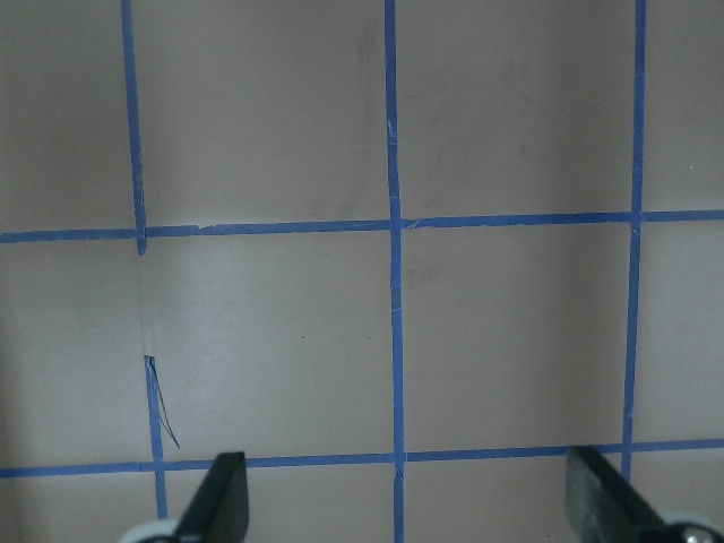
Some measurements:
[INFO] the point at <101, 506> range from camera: 54.5 cm
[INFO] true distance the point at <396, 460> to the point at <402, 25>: 43.1 cm
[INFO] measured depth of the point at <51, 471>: 53.9 cm
